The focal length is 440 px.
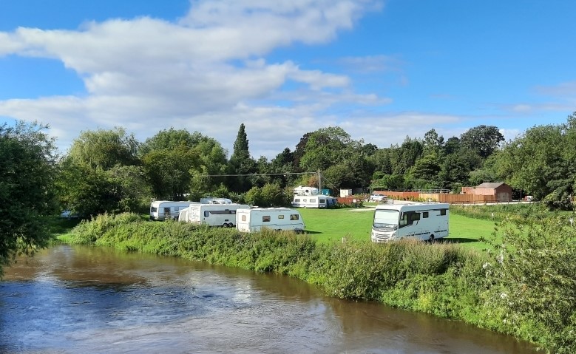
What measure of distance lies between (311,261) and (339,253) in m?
2.60

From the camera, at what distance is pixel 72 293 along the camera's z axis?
19875 millimetres

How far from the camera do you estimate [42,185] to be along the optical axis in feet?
62.1

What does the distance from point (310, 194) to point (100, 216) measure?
140ft

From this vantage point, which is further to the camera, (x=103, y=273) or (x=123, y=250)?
(x=123, y=250)

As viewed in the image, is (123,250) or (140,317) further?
(123,250)

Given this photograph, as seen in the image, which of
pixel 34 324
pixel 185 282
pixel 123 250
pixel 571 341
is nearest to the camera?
pixel 571 341

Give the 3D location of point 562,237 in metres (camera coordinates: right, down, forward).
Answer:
(5.53, 1.22, 8.94)

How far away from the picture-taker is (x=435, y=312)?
16547 millimetres

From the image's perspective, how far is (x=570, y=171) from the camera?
62.1 metres

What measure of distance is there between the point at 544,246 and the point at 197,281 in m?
17.4

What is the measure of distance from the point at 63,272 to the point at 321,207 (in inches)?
1860

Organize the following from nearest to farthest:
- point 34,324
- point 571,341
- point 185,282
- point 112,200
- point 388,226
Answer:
1. point 571,341
2. point 34,324
3. point 185,282
4. point 388,226
5. point 112,200

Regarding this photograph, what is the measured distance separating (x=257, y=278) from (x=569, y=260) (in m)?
16.6

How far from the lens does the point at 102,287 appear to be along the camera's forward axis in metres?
21.4

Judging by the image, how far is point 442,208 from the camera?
30.0 m

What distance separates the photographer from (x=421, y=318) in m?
16.3

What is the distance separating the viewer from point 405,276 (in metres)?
18.5

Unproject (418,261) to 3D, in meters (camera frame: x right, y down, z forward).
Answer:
(5.39, 3.47, 18.25)

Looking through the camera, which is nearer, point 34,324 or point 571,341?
point 571,341

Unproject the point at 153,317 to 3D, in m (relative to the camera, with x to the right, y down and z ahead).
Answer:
(-4.99, 5.21, 16.42)

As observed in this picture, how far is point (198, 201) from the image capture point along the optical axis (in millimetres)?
65500

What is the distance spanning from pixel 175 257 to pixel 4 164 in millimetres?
14662
